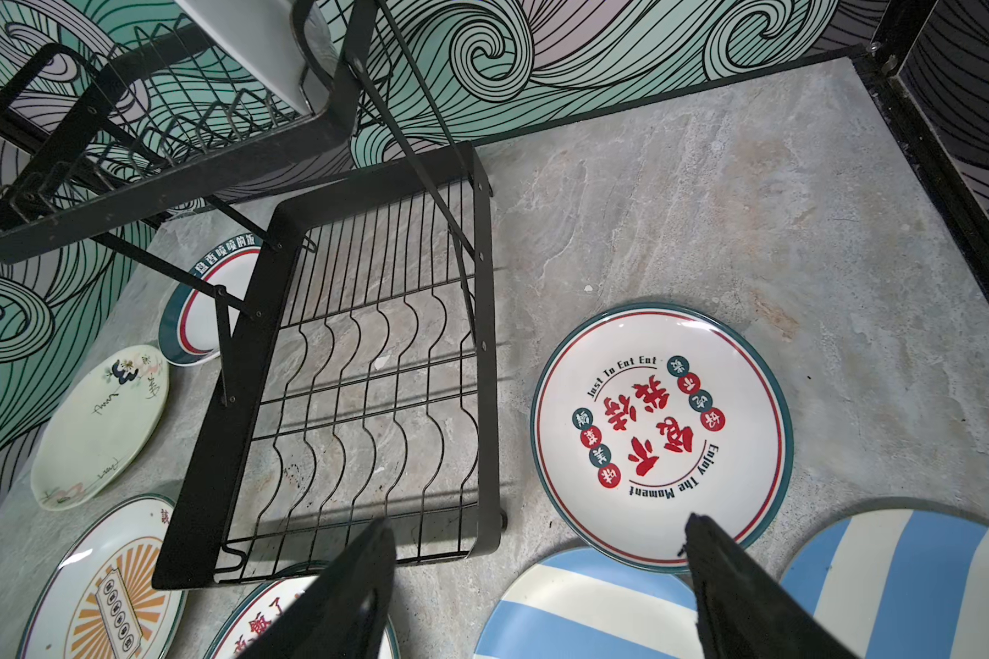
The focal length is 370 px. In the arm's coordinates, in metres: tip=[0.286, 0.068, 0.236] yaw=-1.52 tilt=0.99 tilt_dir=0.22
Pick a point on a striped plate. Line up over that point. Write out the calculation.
Striped plate: pixel (583, 605)
Spot straight below the gripper: (604, 543)
Gap right in the image ~ -0.019 m
Gap up in the image ~ -0.039 m
Image right, in the arm's axes = (cos(yaw), sin(yaw)) = (cos(-1.52), sin(-1.52)) = (0.051, -0.999)
Image up, in the arm's axes = (-sin(yaw), cos(yaw)) = (0.999, 0.051)
Move = gap right * image right + gap up * image up = -0.019 * (0.051, -0.999) + (-0.039) * (0.999, 0.051) = (-0.040, 0.017) m
Goal = tip + move = (0.286, 0.068) + (-0.040, 0.017) = (0.246, 0.085) m
Distance to move = sqrt((-0.040)**2 + 0.017**2) = 0.043 m
Lined up already (within 0.02 m)? 0.043 >= 0.02, so no
